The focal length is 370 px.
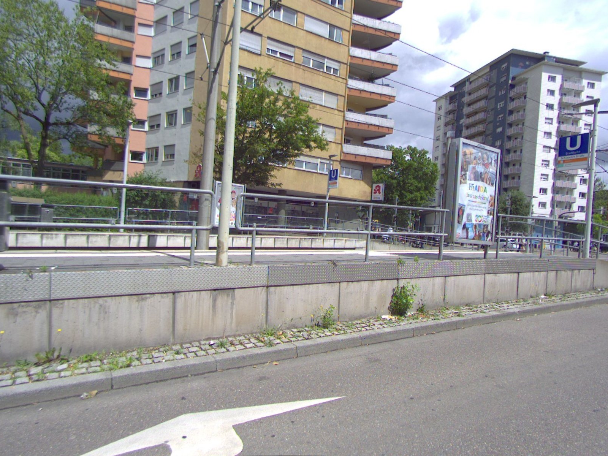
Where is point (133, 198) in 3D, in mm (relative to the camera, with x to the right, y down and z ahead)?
(-10599, -1770, 22756)

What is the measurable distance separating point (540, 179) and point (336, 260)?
290 feet

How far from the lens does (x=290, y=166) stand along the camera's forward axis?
1214 inches

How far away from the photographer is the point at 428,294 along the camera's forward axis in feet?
21.8

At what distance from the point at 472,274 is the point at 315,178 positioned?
83.2 feet

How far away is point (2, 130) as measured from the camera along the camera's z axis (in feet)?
95.4

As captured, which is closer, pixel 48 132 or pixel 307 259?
pixel 307 259

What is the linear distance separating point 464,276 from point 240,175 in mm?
20578

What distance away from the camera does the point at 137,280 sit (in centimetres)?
396

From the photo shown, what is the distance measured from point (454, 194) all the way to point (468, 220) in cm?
73

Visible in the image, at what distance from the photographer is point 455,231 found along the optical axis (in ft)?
23.4

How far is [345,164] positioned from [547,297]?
87.1ft

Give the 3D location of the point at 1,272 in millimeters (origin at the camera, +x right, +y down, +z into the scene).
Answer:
(-2766, 387, 3292)

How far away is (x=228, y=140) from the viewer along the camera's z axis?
4600mm

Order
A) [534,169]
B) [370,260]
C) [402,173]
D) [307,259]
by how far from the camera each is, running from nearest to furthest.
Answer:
1. [307,259]
2. [370,260]
3. [402,173]
4. [534,169]

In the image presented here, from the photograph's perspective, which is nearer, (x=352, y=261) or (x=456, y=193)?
(x=352, y=261)

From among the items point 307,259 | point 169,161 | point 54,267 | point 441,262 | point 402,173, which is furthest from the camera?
point 402,173

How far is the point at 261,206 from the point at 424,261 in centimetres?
2871

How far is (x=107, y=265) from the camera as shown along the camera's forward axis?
13.6ft

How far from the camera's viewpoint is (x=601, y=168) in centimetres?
2573

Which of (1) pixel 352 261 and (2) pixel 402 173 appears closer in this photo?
(1) pixel 352 261

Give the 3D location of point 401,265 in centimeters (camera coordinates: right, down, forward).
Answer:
(158, 59, 621)

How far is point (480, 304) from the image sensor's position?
713cm
